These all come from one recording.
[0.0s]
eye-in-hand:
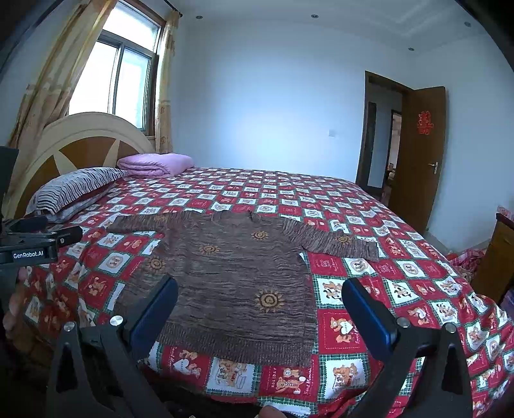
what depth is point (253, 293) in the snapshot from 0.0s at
36.7 cm
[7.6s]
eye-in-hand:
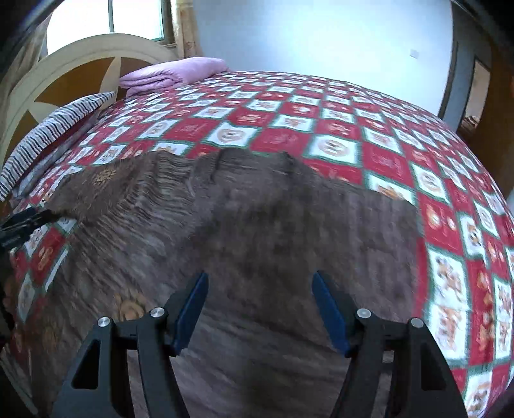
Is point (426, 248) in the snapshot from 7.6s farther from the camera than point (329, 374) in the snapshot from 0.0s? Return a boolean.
false
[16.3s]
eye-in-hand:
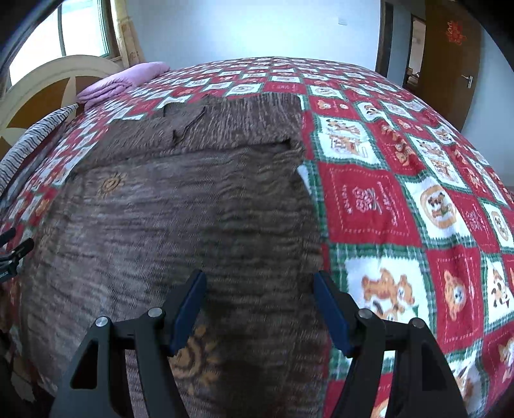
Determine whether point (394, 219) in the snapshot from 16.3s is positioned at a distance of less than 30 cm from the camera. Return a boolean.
true
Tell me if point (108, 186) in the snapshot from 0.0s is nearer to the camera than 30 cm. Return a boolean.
false
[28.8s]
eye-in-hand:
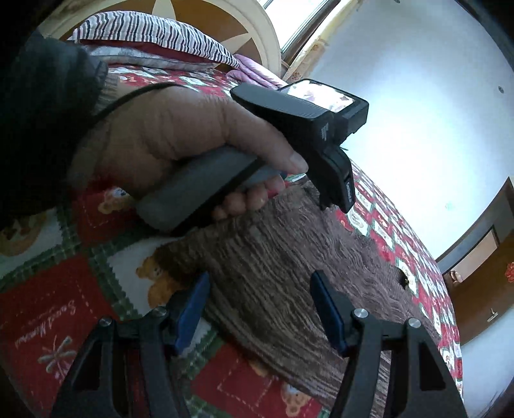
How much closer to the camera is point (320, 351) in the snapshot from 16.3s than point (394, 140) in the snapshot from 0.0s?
344.4 cm
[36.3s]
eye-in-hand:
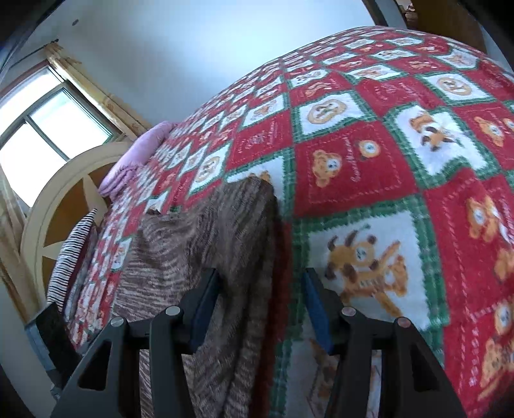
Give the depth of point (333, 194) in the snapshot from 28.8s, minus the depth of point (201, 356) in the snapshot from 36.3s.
8.9 cm
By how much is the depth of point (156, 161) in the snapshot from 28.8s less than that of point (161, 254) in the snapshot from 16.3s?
4.3 cm
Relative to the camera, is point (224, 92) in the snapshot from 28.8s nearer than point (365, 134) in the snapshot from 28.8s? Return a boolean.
true
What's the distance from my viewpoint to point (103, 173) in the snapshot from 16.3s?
22.5 cm
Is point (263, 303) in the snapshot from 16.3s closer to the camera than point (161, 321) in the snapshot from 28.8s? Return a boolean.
false
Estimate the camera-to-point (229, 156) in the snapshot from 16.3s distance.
19.8 cm
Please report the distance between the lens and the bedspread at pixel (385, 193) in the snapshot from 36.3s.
10.8 cm
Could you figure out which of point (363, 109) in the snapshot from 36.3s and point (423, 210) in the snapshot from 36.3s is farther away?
point (363, 109) in the snapshot from 36.3s
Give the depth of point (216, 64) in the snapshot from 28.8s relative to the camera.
56.0 cm
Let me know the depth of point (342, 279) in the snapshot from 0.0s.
41.0 cm
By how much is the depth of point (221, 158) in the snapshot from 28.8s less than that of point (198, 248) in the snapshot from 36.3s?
3.4 cm
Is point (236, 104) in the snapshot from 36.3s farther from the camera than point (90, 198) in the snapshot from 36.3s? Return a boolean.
false
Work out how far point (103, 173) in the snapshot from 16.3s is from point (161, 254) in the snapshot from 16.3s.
20.7 cm
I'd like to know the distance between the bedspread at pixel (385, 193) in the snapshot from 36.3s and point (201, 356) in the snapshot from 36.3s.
14.8 cm
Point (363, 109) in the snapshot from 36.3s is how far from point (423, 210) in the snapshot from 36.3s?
13.1 cm
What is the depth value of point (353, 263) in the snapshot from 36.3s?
9.9 cm
